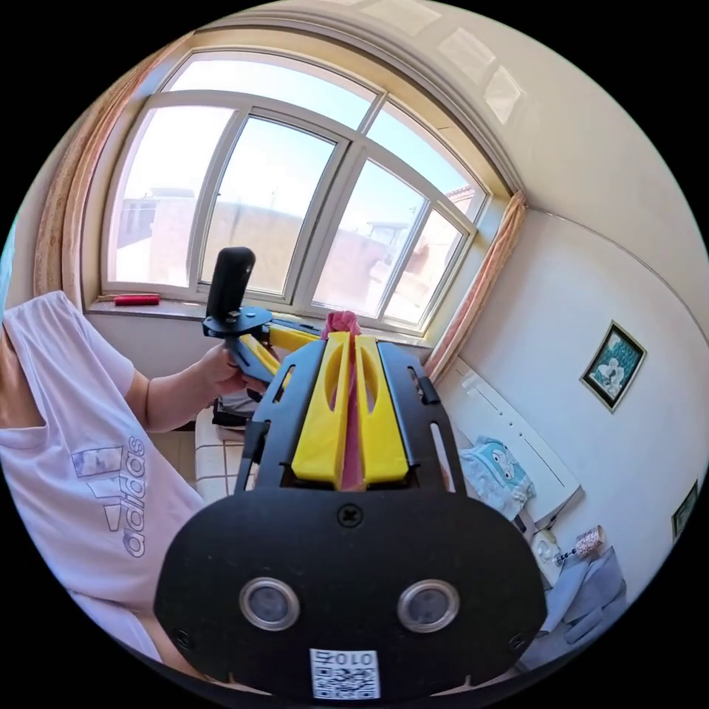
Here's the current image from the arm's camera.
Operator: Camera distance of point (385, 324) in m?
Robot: 2.07 m.
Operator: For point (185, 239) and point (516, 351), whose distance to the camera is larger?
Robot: Point (516, 351).
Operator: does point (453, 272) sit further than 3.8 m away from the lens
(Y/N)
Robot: N.
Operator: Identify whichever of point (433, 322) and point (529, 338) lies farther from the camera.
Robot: Point (433, 322).
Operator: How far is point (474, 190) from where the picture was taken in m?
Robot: 1.57 m.
